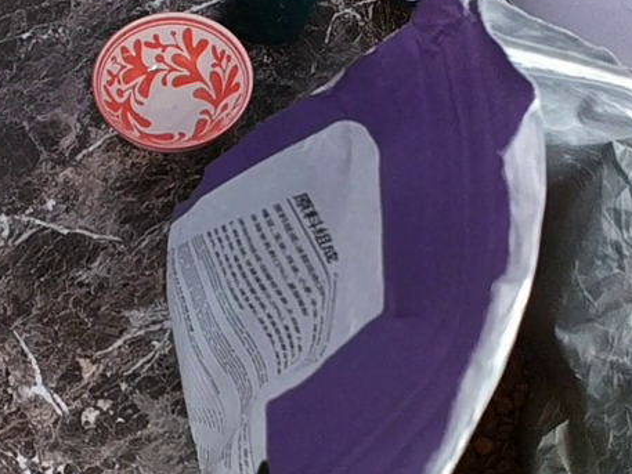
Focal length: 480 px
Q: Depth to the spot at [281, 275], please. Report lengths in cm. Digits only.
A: 11.6
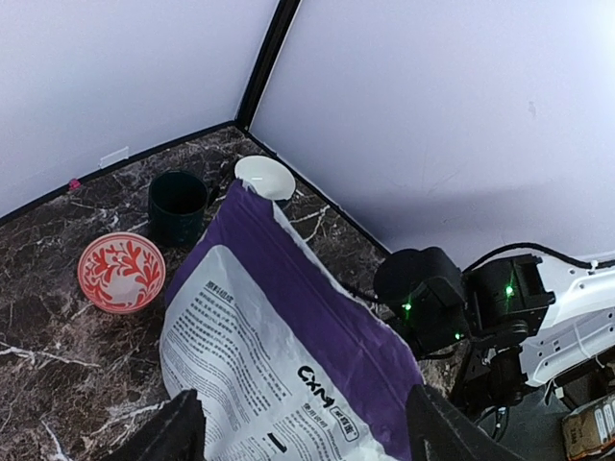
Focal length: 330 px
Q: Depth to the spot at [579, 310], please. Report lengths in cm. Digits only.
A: 24.0
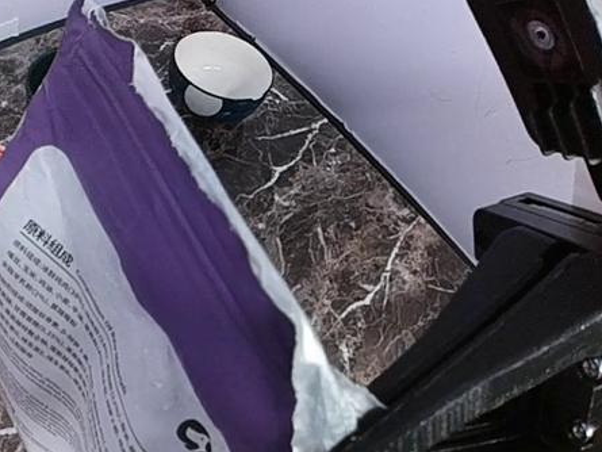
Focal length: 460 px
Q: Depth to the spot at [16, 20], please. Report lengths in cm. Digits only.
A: 45.9
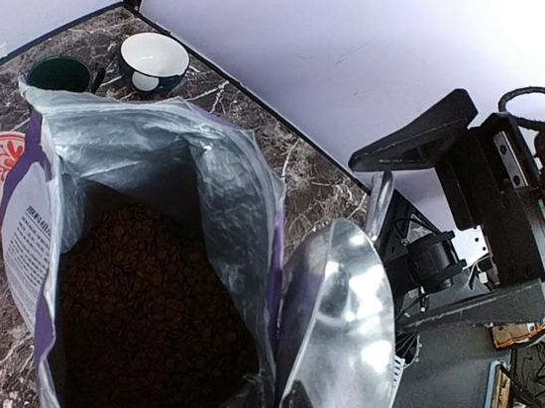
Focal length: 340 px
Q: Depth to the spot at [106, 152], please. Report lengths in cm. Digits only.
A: 14.2
